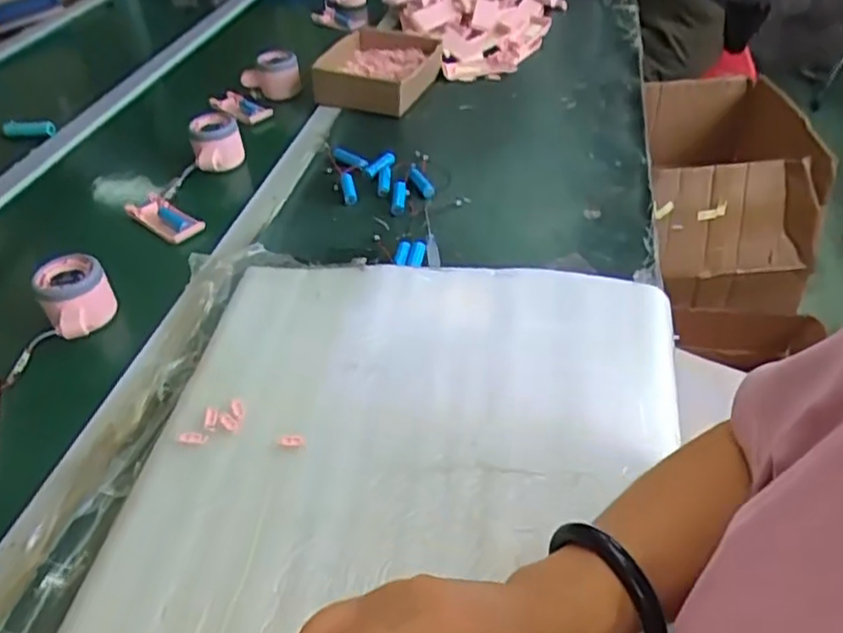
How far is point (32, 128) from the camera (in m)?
0.941
